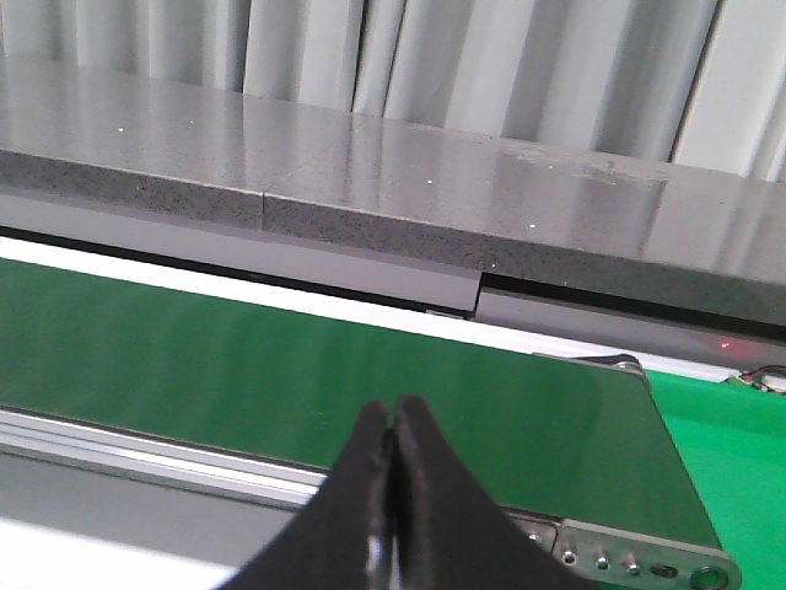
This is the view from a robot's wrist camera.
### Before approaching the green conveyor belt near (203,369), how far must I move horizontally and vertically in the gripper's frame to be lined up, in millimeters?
left by 111, down by 98

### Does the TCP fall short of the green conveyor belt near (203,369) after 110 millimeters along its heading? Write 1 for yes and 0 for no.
1

